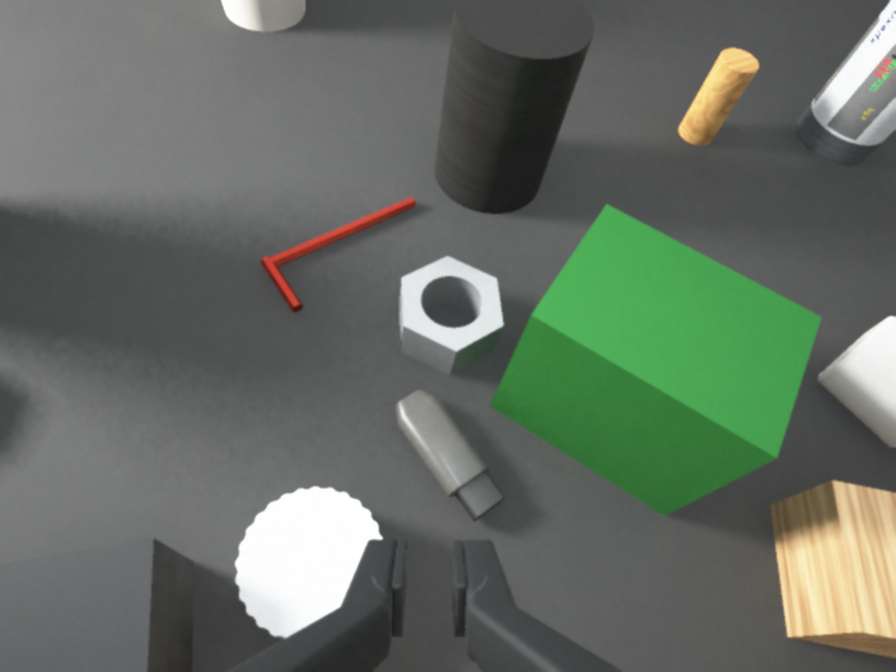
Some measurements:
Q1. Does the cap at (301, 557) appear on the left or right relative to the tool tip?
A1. left

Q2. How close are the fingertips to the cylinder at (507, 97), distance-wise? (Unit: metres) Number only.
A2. 0.175

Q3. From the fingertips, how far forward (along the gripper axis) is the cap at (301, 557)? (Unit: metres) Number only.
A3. 0.055

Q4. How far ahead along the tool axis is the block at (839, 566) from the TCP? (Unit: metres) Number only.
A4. 0.058

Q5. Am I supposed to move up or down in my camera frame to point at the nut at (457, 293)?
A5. up

